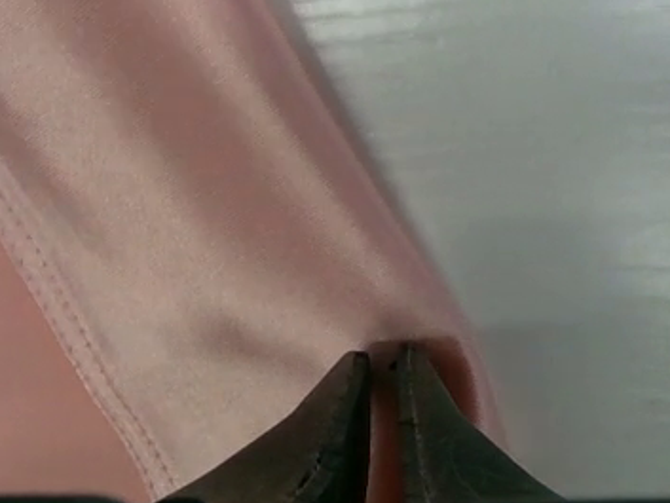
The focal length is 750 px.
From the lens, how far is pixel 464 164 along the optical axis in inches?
5.54

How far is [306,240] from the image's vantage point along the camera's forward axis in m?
0.147

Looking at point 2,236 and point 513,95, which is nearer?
point 513,95

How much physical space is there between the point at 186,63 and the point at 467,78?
0.053 m

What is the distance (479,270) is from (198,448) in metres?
0.073

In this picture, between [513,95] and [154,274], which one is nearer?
[513,95]

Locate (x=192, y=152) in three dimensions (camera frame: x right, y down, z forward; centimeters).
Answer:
(-2.7, -1.9, 14.9)

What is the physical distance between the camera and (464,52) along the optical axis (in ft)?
0.445

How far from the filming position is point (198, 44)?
0.143 meters

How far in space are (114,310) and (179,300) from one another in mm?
15

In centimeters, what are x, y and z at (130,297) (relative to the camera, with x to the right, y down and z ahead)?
(-4.2, 1.0, 16.0)

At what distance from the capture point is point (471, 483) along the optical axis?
0.081m

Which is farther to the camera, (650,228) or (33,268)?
(33,268)

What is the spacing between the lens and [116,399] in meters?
0.167

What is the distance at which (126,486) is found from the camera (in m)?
0.173

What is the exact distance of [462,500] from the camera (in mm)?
75

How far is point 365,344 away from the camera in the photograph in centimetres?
15.0

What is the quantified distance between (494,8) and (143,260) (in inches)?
3.34

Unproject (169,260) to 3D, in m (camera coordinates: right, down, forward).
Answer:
(-0.033, 0.002, 0.156)

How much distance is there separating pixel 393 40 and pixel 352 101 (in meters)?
0.014
